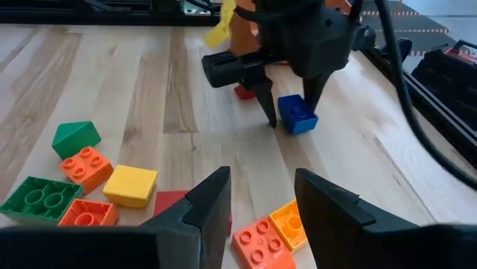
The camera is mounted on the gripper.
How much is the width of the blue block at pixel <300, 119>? approximately 3.4 cm
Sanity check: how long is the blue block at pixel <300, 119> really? approximately 5.0 cm
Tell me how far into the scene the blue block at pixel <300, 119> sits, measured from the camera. approximately 28.3 cm
